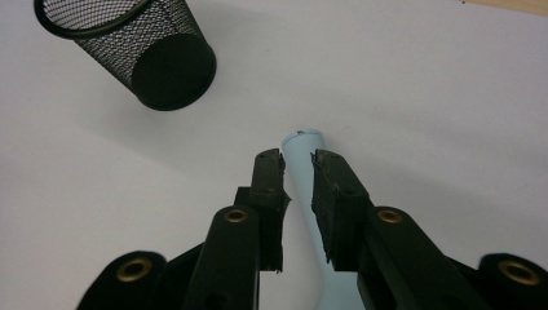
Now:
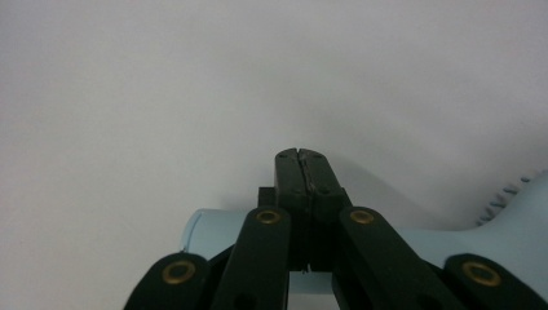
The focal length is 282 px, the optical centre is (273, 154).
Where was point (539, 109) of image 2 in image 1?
hidden
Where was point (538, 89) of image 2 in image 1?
hidden
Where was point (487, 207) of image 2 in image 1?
out of view
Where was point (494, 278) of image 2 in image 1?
on the gripper
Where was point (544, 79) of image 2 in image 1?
hidden
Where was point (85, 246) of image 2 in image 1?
out of view
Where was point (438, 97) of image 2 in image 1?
hidden
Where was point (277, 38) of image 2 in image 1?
[172, 210]
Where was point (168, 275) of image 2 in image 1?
on the gripper
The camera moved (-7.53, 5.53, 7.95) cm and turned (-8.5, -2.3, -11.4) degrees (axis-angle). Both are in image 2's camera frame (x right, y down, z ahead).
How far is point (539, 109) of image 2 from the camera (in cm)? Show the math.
In image 1: hidden, so can't triangulate
Depth by eye ≈ 11.9 cm
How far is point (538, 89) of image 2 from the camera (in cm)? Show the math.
In image 1: hidden, so can't triangulate
Depth by eye ≈ 12.1 cm
